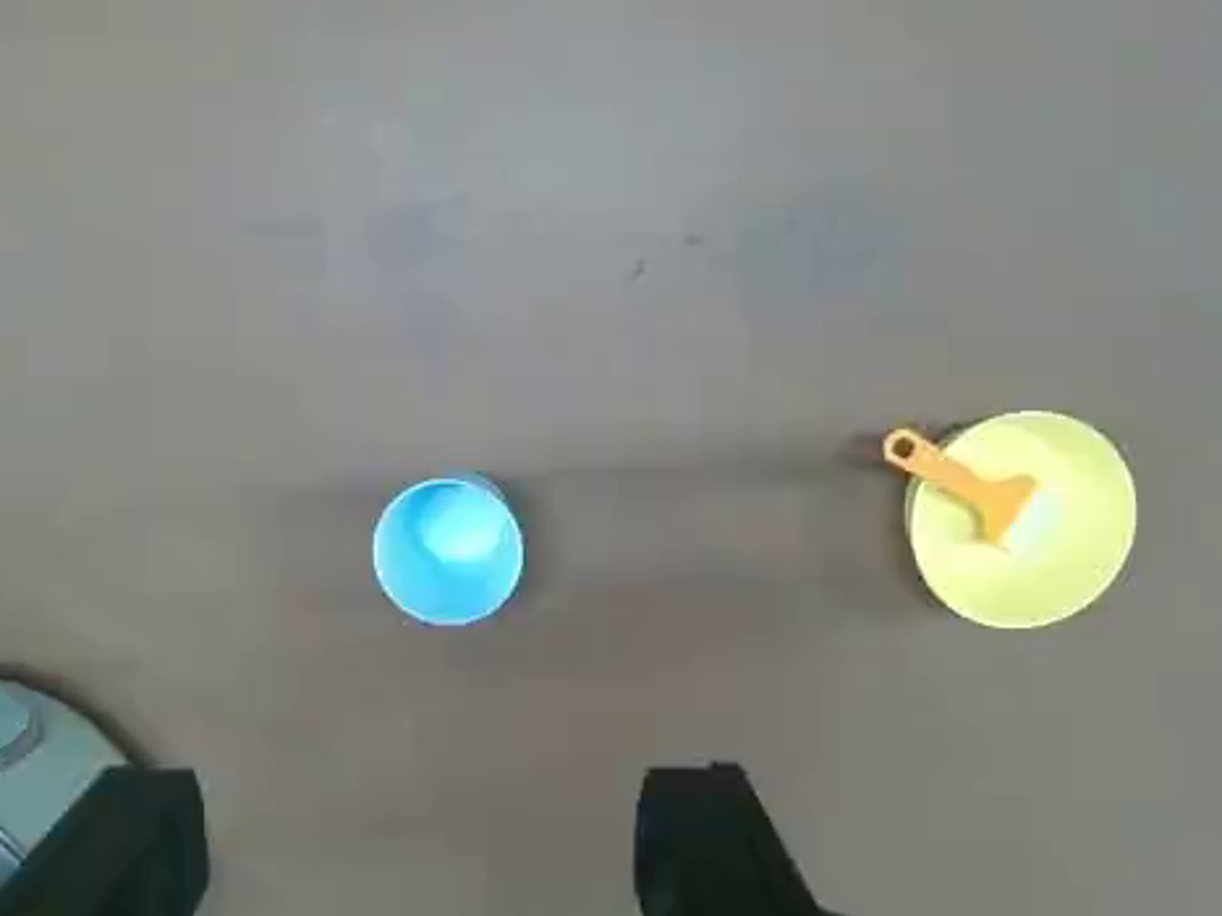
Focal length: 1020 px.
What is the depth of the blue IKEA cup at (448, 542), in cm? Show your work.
True size ≈ 8.6 cm
Endpoints: (448, 477), (448, 626)
Size in the image = 626 − 477 = 149 px
Distance from the camera = focal length × true size / size in the image = 1020 × 8.6 / 149 = 58.9 cm
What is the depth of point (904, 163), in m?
0.553
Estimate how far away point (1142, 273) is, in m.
0.557
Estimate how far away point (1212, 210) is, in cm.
54.9
